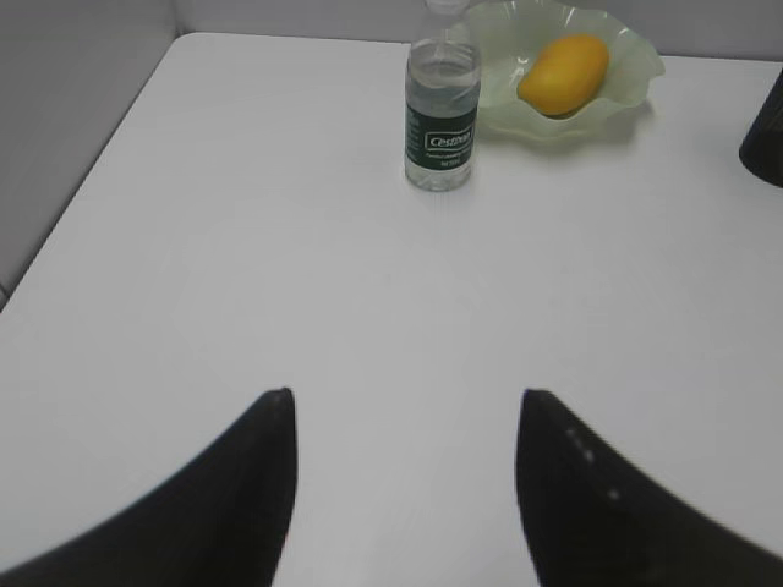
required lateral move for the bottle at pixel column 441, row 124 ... Right
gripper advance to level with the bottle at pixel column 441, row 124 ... 377mm
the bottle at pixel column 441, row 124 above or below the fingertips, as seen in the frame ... Above
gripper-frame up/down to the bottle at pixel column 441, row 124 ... 12mm up
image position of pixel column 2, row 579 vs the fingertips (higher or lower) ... Lower
